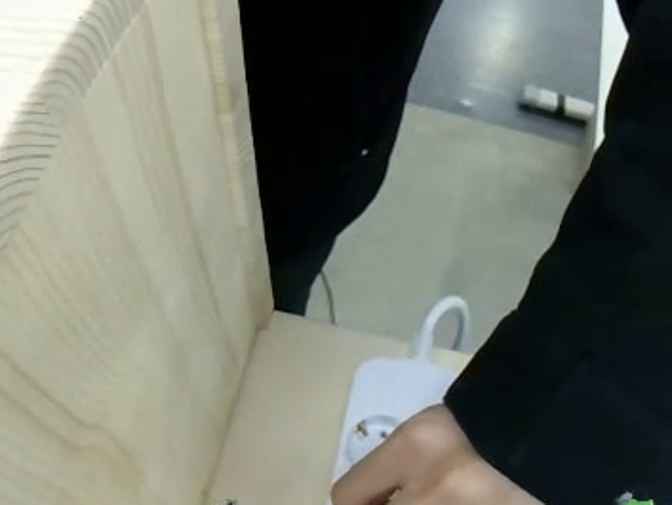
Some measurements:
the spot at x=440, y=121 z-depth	68.4 inches
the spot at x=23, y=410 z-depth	6.0 inches
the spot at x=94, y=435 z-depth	7.9 inches
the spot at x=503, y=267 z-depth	60.0 inches
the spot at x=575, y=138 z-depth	68.2 inches
